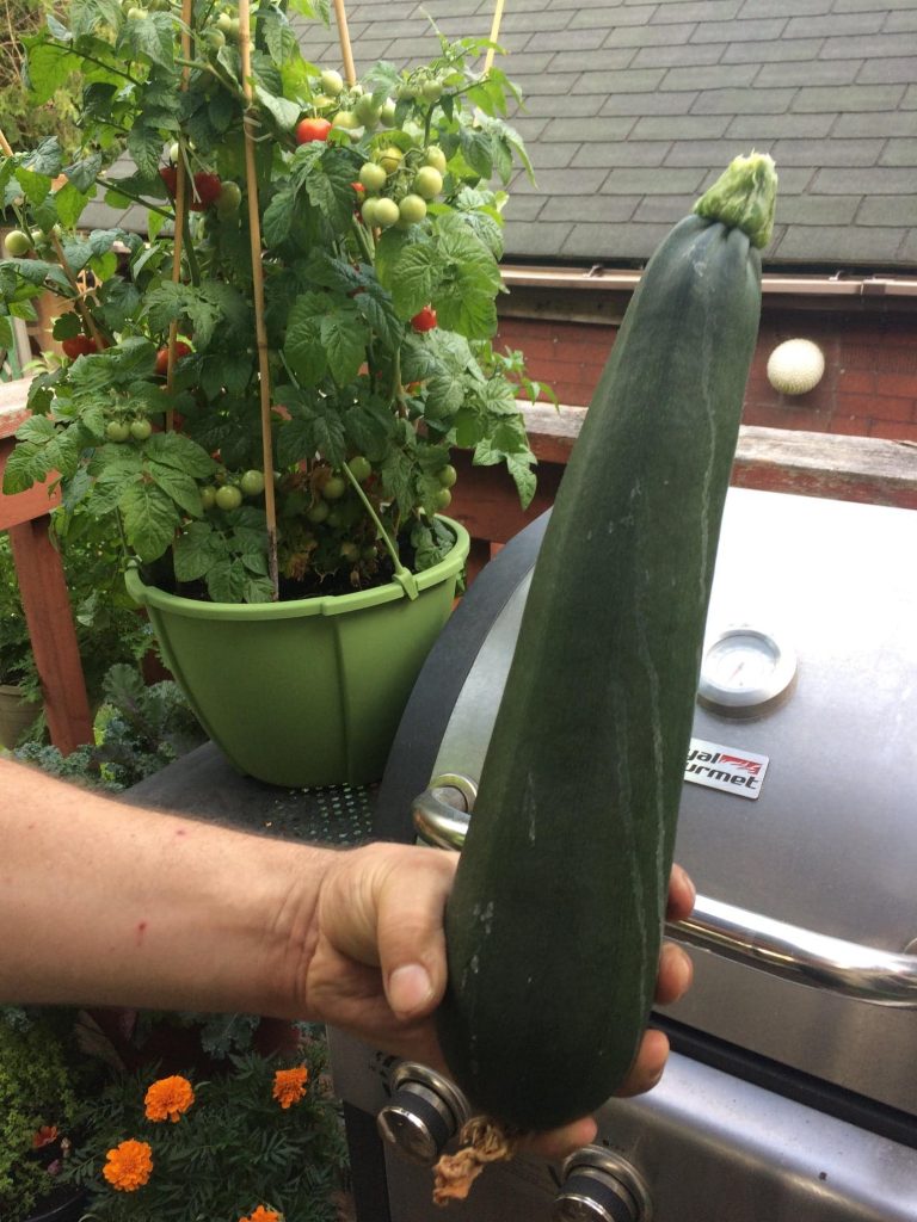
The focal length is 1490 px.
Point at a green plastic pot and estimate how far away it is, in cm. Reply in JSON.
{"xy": [303, 672], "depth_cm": 153.4}
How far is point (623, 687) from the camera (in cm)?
97.0
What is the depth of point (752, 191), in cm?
97.2
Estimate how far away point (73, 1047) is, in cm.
188.8
